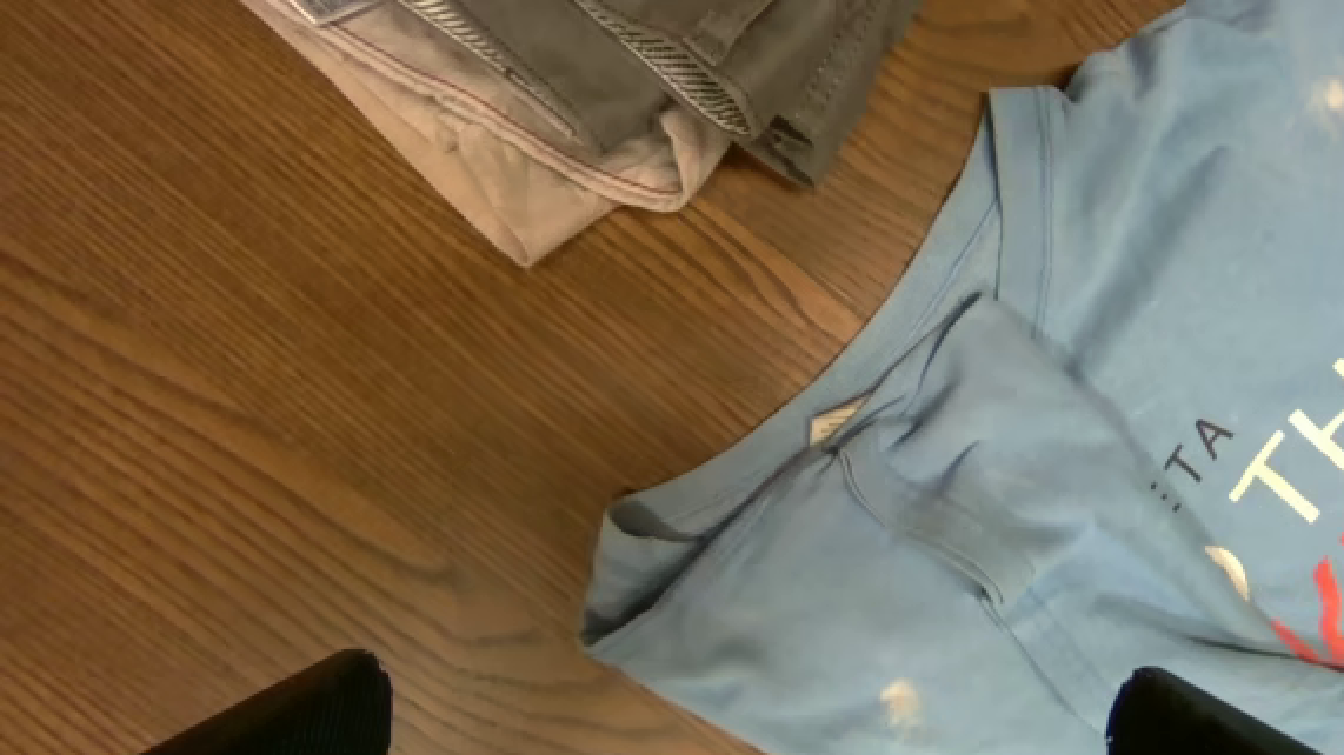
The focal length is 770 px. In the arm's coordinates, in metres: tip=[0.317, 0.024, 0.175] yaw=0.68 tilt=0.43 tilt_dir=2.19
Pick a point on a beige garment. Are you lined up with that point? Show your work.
Beige garment: pixel (495, 151)
Going straight down, the gripper lands at: (739, 504)
Gap right in the image ~ -0.080 m
Gap up in the image ~ 0.117 m
Image right, in the arm's axes = (cos(yaw), sin(yaw)) = (cos(0.68), sin(0.68)) = (0.778, 0.629)
Image up, in the arm's axes = (-sin(yaw), cos(yaw)) = (-0.629, 0.778)
Move = gap right * image right + gap up * image up = -0.080 * (0.778, 0.629) + 0.117 * (-0.629, 0.778) = (-0.136, 0.041) m
Goal = tip + move = (0.317, 0.024) + (-0.136, 0.041) = (0.181, 0.065) m
Distance to move = sqrt((-0.136)**2 + 0.041**2) = 0.142 m
Lined up (within 0.02 m)? 0.142 >= 0.02, so no
